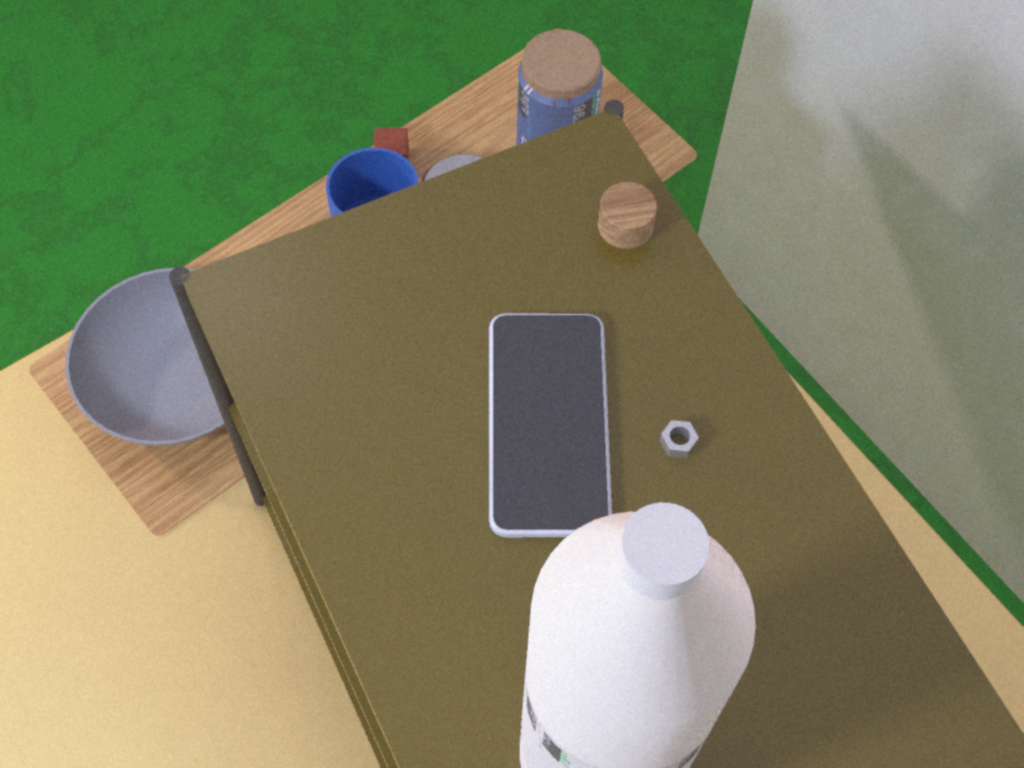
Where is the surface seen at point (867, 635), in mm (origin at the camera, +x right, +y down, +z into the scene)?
(200, 141, 789)

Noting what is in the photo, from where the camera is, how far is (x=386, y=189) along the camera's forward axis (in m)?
1.346

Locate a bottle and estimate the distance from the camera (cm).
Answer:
(633,643), 50.7 cm

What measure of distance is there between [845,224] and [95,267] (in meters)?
1.089

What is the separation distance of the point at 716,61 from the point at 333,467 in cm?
162.3

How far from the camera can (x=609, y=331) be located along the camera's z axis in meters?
0.878

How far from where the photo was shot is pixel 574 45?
126.6cm

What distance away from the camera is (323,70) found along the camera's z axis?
2265 millimetres

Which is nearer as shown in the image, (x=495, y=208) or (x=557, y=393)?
(x=557, y=393)

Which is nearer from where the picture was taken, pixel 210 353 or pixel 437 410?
pixel 437 410

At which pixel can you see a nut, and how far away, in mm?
(682,430), 841 mm

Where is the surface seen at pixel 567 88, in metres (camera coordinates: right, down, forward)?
(0.049, -0.262, 1.244)

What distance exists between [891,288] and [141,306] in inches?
36.29

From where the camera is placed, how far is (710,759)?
0.756 metres

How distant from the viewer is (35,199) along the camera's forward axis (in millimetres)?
2141

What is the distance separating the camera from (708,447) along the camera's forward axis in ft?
2.762

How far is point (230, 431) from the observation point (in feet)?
3.544

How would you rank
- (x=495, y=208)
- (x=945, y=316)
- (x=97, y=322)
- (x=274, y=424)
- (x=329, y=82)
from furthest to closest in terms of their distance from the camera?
(x=329, y=82)
(x=945, y=316)
(x=97, y=322)
(x=495, y=208)
(x=274, y=424)

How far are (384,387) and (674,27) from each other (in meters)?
1.612
